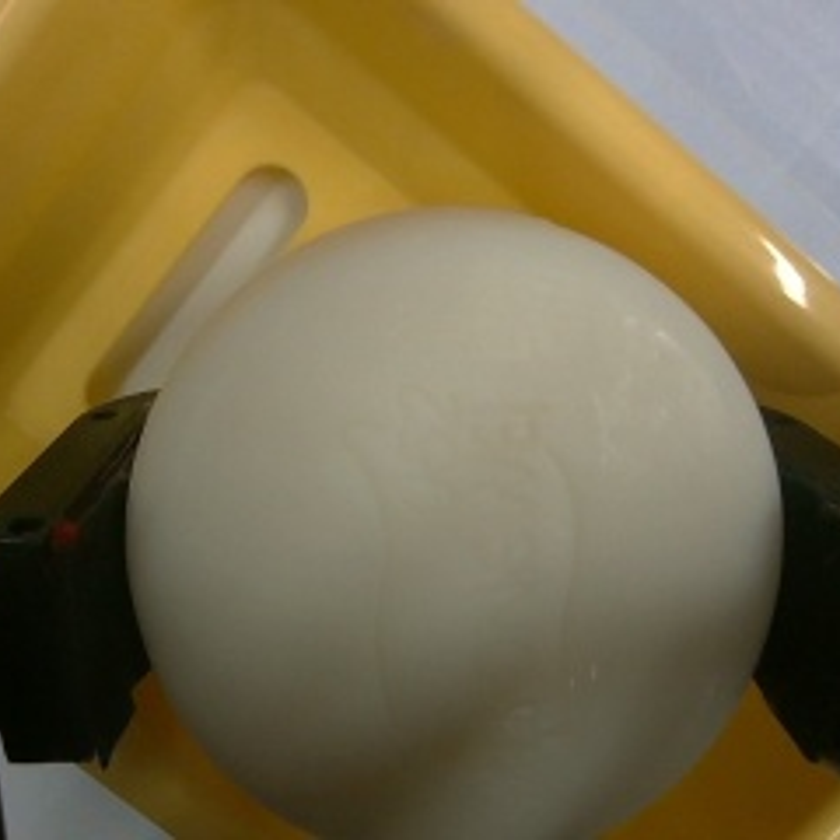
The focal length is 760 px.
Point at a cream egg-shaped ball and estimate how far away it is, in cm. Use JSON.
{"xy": [456, 530], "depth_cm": 6.7}
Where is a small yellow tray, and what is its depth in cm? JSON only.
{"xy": [99, 110], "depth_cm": 9.3}
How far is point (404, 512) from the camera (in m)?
0.067
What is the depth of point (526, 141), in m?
0.082
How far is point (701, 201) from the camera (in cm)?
7.7
